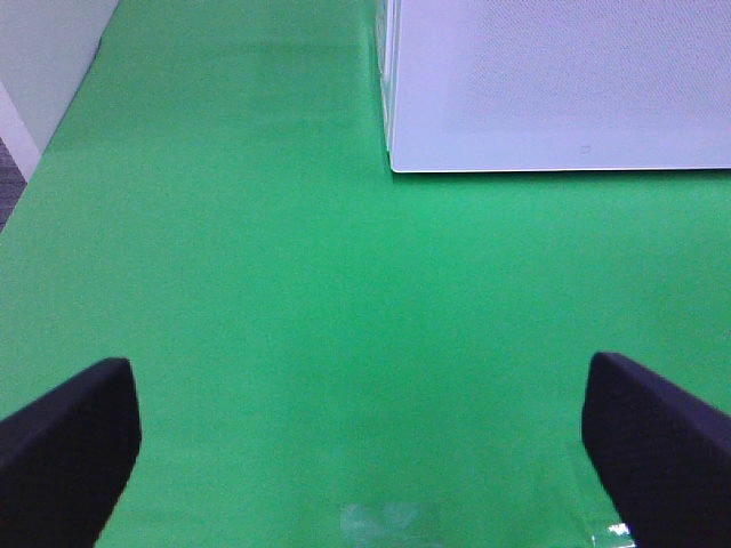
the white wall at x=41, y=80 depth (mm): 583
the spot at pixel x=633, y=338 depth (from camera) (mm): 415
additional distance the spot at pixel x=431, y=273 beyond the spot at pixel x=487, y=373 (mm): 63
the spot at pixel x=254, y=99/the spot at pixel x=64, y=190 closer to camera: spot at pixel x=64, y=190
